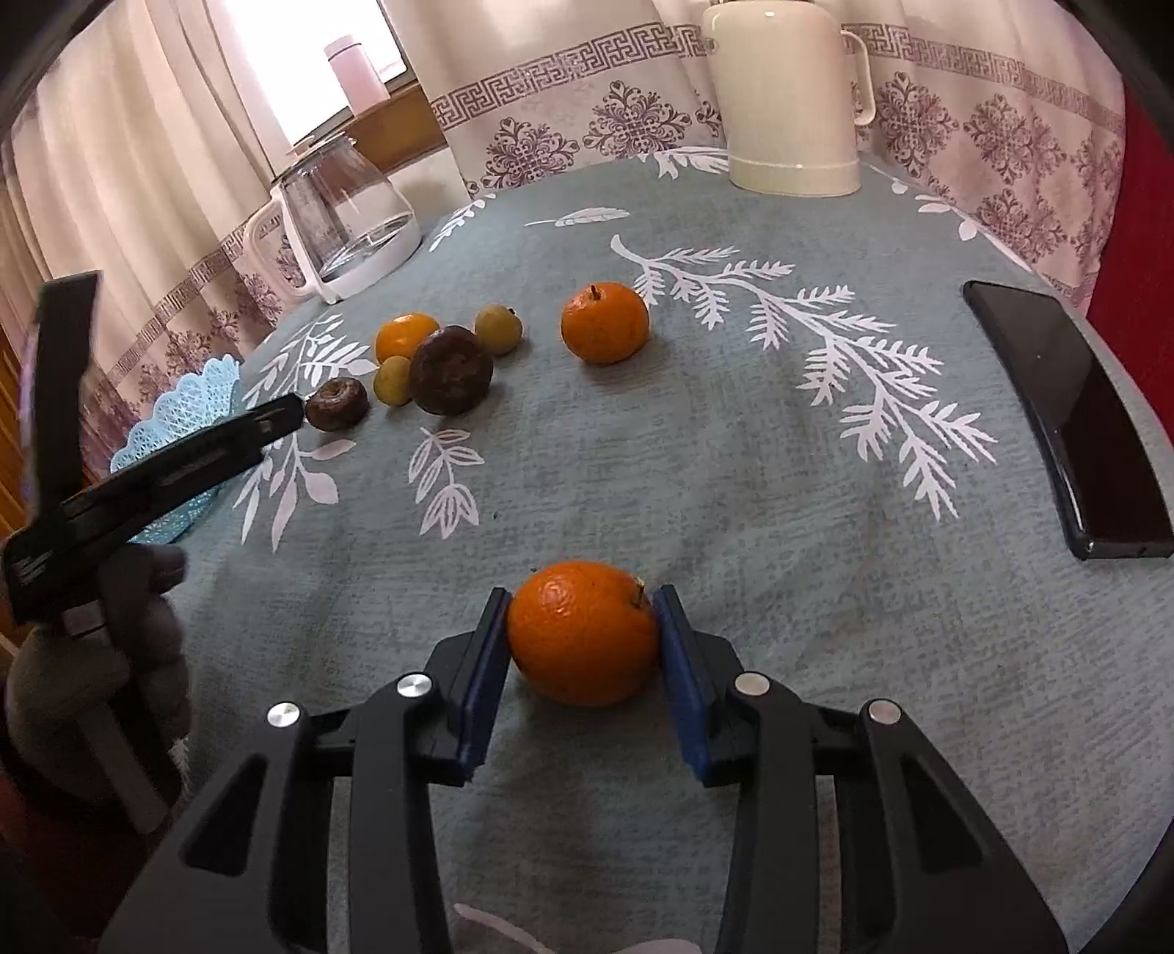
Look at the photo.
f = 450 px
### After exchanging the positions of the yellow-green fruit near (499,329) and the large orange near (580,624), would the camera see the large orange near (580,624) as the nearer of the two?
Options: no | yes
no

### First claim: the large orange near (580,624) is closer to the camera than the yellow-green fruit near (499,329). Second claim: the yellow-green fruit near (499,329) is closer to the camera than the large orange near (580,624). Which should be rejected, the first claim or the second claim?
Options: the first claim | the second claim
the second claim

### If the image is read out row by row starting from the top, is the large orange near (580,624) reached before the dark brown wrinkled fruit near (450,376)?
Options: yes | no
no

